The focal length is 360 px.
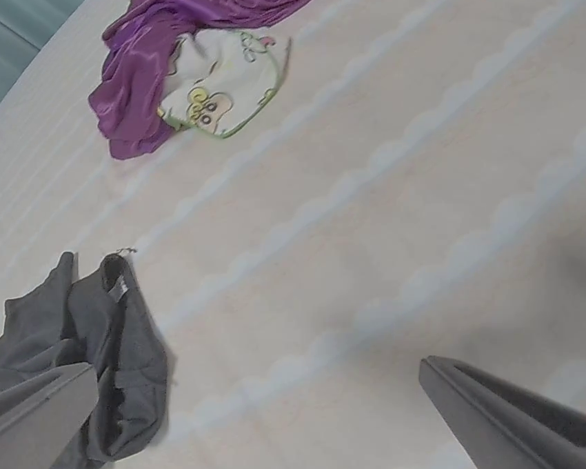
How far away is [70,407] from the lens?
0.253 feet

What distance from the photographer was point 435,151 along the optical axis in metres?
0.197

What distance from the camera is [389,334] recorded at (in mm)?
177

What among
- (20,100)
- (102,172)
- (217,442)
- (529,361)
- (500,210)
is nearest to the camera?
(529,361)

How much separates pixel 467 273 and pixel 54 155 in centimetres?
58.0

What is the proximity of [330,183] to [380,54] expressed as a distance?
0.107m

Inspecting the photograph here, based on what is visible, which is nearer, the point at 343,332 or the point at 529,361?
the point at 529,361

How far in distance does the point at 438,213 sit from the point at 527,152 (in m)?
0.058

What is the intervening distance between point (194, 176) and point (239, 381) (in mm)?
170

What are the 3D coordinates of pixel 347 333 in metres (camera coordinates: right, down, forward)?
(0.029, 0.052, 0.187)

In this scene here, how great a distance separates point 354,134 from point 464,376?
17.6cm

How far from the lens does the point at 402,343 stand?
173 mm

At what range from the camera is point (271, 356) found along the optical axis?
20.3 cm

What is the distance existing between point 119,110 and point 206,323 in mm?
228

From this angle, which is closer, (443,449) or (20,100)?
(443,449)

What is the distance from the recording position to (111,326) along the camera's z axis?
25.7 centimetres

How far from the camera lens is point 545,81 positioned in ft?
0.568

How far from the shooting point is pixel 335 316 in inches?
7.63

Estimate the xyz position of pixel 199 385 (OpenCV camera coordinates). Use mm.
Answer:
(-57, 97, 217)

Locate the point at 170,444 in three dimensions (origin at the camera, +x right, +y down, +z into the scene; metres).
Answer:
(-0.076, 0.139, 0.210)

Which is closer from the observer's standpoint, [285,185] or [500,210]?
[500,210]

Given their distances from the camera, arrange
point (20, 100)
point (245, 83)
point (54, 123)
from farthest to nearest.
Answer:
point (20, 100) → point (54, 123) → point (245, 83)

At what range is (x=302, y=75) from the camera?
27.1 cm
